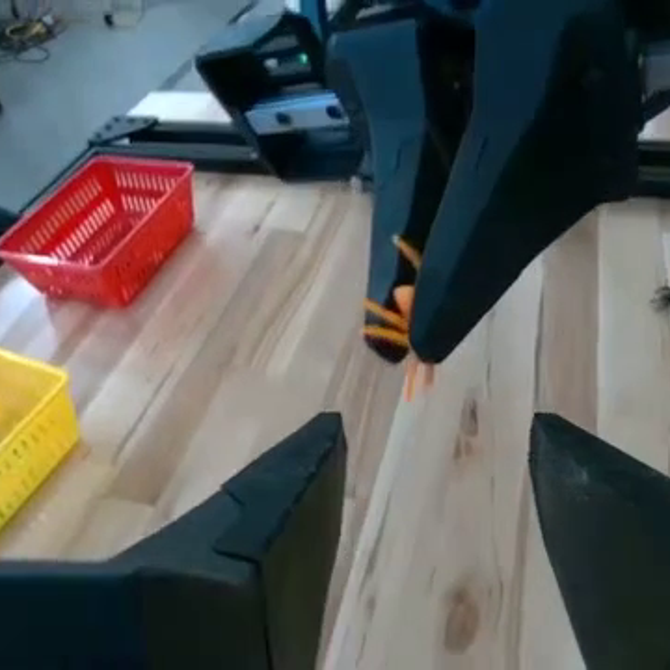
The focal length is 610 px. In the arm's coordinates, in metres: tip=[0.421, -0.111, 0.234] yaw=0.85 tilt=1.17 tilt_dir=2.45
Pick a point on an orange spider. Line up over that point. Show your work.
Orange spider: at (395, 332)
Where the gripper would land: below the image
Offset right in the image ≈ -0.008 m
Offset up in the image ≈ 0.025 m
Image right, in the arm's axes = (cos(yaw), sin(yaw)) = (cos(0.85), sin(0.85)) = (0.660, 0.751)
Image up, in the arm's axes = (-sin(yaw), cos(yaw)) = (-0.751, 0.660)
Move = offset right × image right + offset up × image up = -0.008 × (0.660, 0.751) + 0.025 × (-0.751, 0.660) = (-0.024, 0.010) m
New position = tip + move = (0.421, -0.111) + (-0.024, 0.010) = (0.397, -0.101) m
Distance to move = √((-0.024)² + 0.010²) = 0.026 m
Lined up already (within 0.02 m)? 0.026 ≥ 0.02, so no
